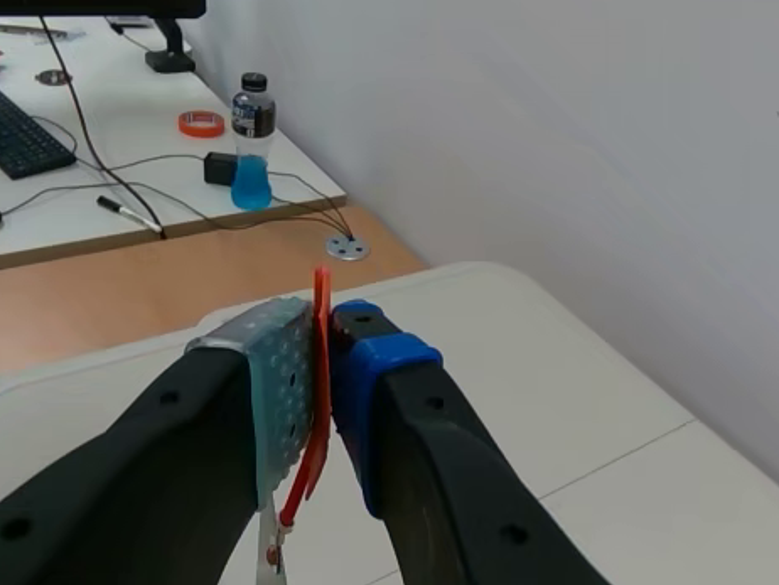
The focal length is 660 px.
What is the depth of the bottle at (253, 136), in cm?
108.7
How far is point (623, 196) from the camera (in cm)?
74.3
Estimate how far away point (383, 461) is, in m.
0.102
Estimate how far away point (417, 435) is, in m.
0.083
